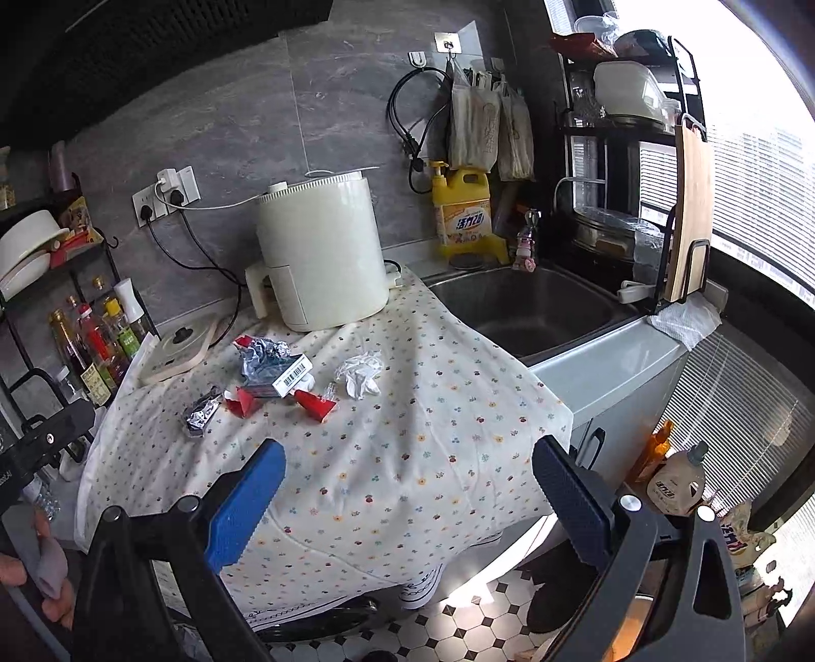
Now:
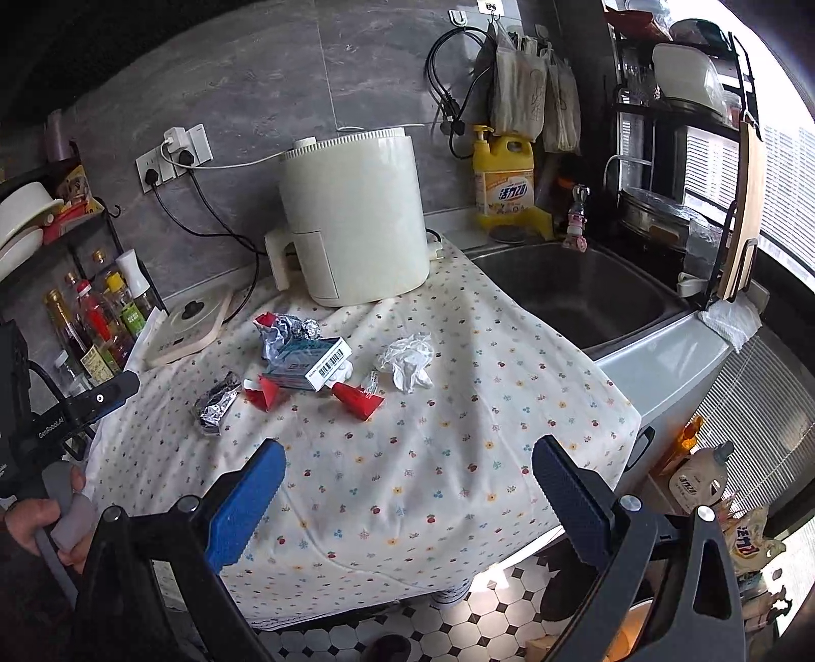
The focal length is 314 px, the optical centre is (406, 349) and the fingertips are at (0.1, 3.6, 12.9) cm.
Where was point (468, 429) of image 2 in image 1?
[405, 426]
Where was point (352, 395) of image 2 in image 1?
[310, 401]
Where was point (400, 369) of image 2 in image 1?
[352, 380]
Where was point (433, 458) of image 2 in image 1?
[374, 450]
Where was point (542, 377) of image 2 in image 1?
[475, 382]
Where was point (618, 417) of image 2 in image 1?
[547, 414]
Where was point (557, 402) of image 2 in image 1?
[487, 402]
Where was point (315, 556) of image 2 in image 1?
[274, 532]
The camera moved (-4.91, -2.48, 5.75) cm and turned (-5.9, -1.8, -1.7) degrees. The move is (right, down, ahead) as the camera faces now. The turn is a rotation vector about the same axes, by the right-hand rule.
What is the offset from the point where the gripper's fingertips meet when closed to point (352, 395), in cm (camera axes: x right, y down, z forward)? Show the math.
Match in image 1: (310, 401)
Lens distortion: too large to triangulate
Depth ≈ 29.7 cm
Right of the camera ≈ -5.2 cm
Down from the camera ≈ 4.5 cm
Offset = (right, down, depth) - fingertips = (-5.2, 4.5, 29.7) - (0.1, 3.6, 12.9) = (-5.3, 0.9, 16.8) cm
Between the fingers? no
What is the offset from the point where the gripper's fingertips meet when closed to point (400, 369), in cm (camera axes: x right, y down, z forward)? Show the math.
Match in image 1: (352, 380)
Lens distortion: small
Without the rotation = (352, 380) rotated by (5.9, 1.8, 1.7) degrees = (362, 346)
Parallax in x = 362 - 400 = -38 px
Pixels from centre = 362 - 406 = -44 px
Depth = (focal length · move right - pixels from centre · move ahead) / parallax = (314 · (-4.91) - (-44) · 5.75) / (-38) = (-1541.74 - (-253)) / (-38) = -1288.74 / (-38) = 33.9 cm
Right of the camera = (x - centre x) · depth / focal length = (400 - 406) · 33.9 / 314 = -0.6 cm
Down from the camera = (y - centre y) · depth / focal length = (369 - 349) · 33.9 / 314 = 2.2 cm
Offset = (right, down, depth) - fingertips = (-0.6, 2.2, 33.9) - (0.1, 3.6, 12.9) = (-0.7, -1.4, 21.0) cm
Between the fingers? no
